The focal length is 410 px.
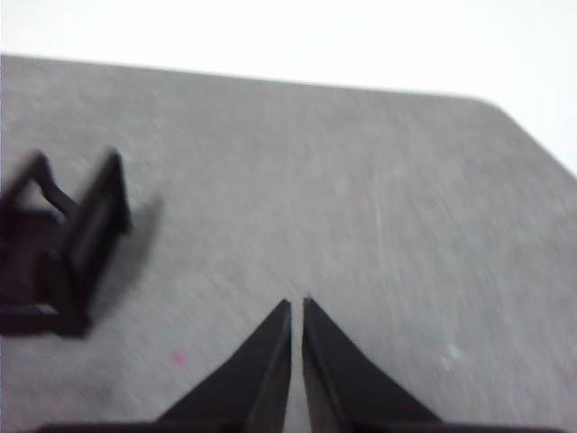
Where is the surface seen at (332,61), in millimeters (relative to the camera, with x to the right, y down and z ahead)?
(61, -258, 684)

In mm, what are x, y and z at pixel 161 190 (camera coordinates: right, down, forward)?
(-133, -24, 404)

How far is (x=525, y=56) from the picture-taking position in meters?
0.698

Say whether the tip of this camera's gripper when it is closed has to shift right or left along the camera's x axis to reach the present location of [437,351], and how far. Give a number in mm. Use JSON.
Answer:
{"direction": "right", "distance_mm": 101}

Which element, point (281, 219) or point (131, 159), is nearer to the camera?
point (281, 219)

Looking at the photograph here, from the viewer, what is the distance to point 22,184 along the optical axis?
277mm

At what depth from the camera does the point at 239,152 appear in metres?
0.480

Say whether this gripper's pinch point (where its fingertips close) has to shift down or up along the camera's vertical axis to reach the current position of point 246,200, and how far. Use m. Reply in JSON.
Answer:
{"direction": "up", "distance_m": 0.044}

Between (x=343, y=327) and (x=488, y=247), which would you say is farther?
(x=488, y=247)

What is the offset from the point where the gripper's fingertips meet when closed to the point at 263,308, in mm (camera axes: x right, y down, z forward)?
(-25, 40, 181)

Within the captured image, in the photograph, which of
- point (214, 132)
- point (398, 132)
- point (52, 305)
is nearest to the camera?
point (52, 305)

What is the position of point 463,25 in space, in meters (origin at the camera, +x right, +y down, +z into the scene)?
(0.272, -0.307, 0.662)

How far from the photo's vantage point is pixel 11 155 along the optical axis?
16.45 inches

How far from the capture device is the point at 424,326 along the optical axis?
0.309 meters

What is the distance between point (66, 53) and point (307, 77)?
0.388 m

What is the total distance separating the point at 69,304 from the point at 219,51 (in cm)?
52.4

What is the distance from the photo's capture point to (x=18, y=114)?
19.10 inches

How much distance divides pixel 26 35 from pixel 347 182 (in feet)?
1.829

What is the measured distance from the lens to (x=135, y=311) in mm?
288

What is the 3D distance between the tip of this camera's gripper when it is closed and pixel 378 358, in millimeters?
182

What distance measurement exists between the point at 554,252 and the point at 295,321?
278mm

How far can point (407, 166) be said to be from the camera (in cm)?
50.4

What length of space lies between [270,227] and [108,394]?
189 millimetres

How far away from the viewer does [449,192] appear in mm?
467

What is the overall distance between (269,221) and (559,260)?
0.281m

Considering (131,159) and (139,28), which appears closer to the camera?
(131,159)

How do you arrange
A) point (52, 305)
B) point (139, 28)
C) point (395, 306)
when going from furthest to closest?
1. point (139, 28)
2. point (395, 306)
3. point (52, 305)
